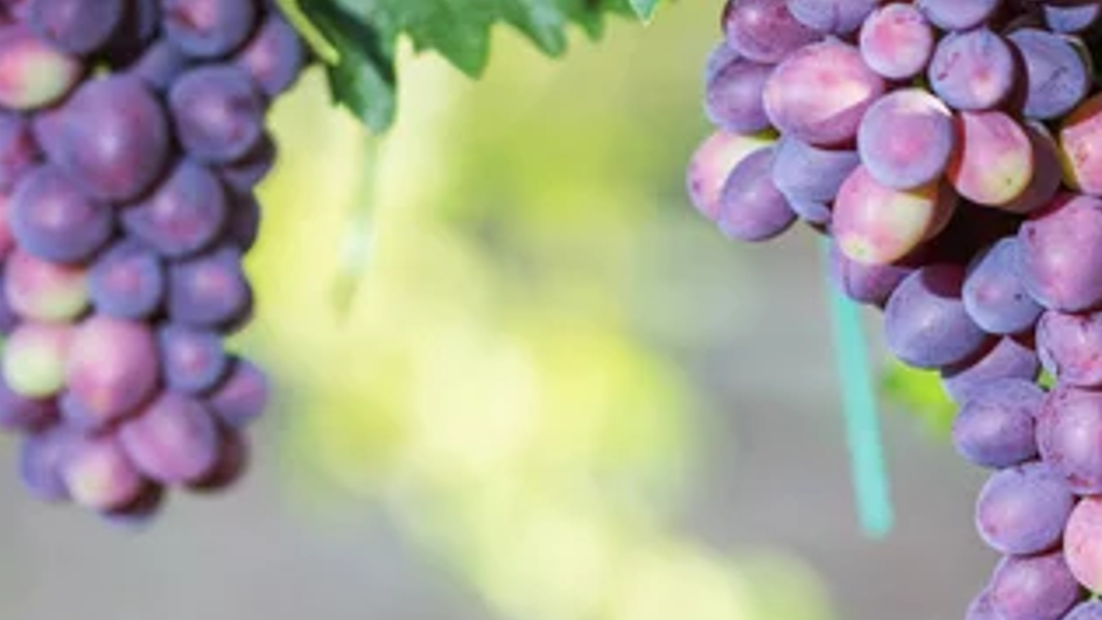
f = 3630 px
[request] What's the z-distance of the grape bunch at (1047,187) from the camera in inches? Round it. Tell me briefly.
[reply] Roughly 27 inches from the viewpoint.
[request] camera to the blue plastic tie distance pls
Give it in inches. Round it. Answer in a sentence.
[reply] It's about 33 inches away.
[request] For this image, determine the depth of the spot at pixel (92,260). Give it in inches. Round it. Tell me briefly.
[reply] 33 inches from the camera.
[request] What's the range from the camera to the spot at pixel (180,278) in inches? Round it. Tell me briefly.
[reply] Roughly 33 inches from the viewpoint.
